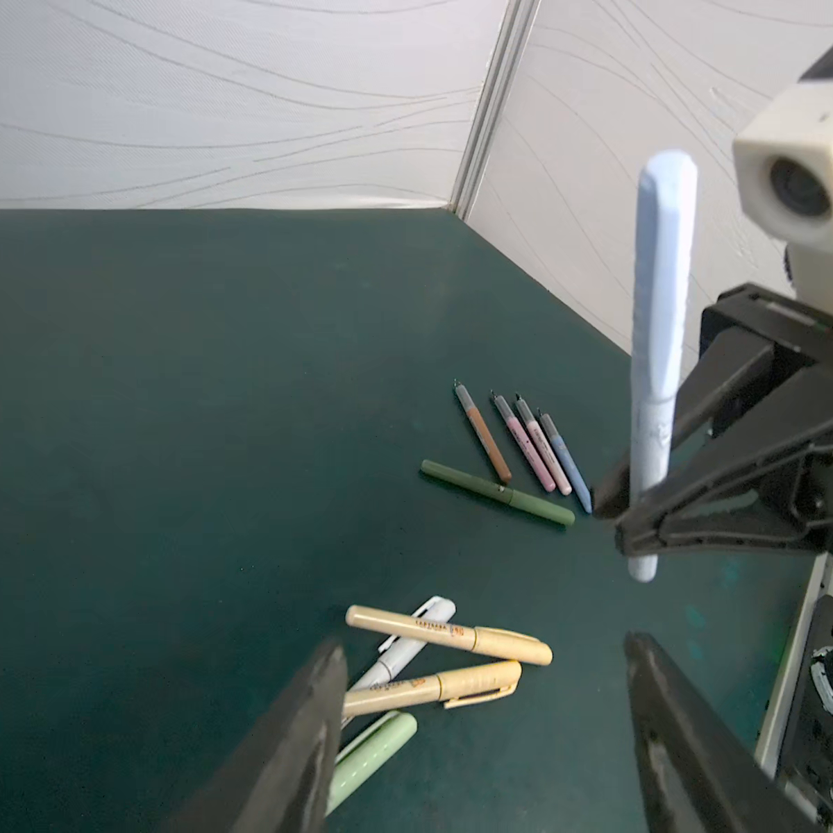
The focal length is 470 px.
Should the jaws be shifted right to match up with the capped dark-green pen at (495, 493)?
Yes
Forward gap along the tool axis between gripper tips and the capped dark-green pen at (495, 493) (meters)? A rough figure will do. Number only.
0.26
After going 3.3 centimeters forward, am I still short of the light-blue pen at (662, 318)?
Yes
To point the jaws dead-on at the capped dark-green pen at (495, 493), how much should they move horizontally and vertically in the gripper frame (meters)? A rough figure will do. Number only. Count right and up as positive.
0.02, -0.16
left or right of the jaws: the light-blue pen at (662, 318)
right
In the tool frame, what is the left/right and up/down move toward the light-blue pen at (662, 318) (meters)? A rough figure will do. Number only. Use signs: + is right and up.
0.04, 0.05
